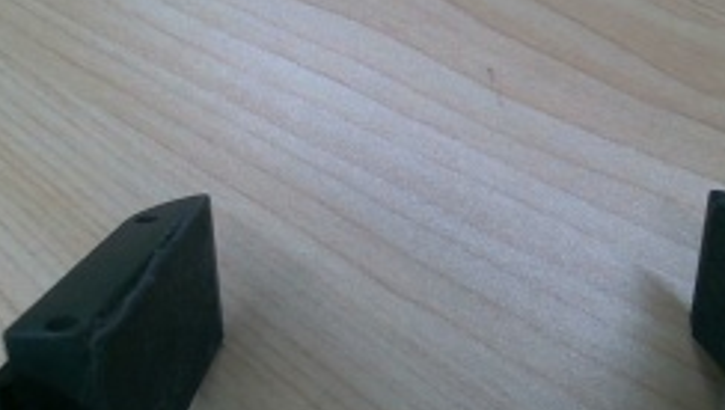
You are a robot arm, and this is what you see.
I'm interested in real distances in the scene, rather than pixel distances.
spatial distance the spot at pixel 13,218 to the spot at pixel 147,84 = 34 mm
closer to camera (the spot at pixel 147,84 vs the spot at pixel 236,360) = the spot at pixel 236,360
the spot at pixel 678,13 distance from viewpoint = 130 mm
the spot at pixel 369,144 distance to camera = 118 mm
